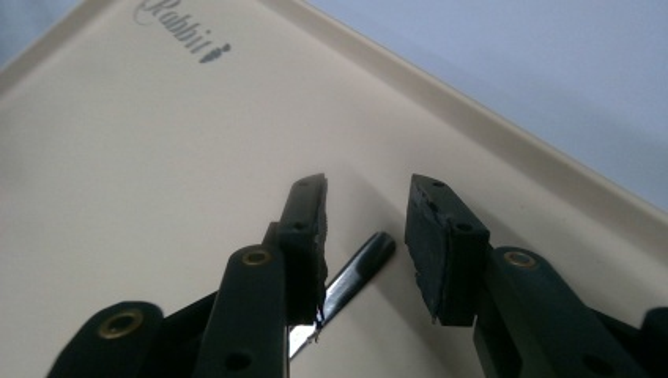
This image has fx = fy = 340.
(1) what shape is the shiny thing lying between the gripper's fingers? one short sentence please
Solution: it looks long and narrow with a rounded end.
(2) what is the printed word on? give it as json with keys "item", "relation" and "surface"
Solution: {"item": "printed word", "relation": "on", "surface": "cream tray"}
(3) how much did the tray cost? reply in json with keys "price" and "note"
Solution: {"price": null, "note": "can't tell the price from a photo"}
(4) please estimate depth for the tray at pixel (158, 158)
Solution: 176 mm.
